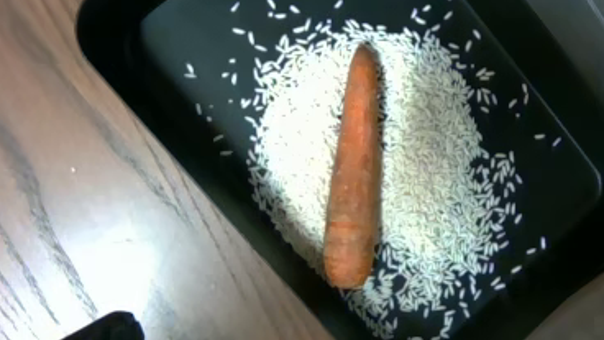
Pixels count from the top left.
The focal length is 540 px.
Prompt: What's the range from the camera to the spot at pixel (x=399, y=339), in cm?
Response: 30.9 cm.

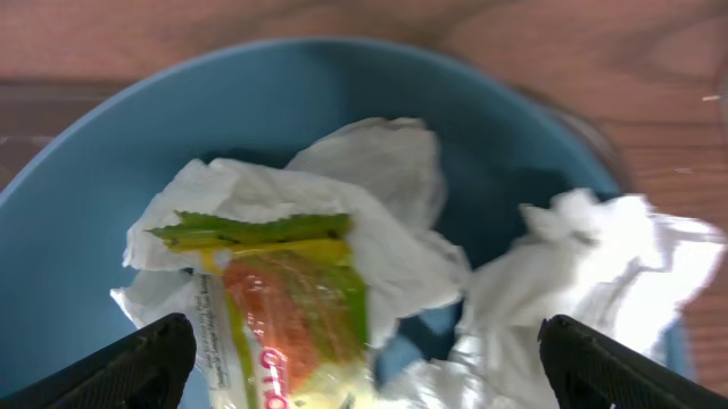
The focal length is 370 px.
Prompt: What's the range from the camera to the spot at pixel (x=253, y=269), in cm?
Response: 10.4 cm.

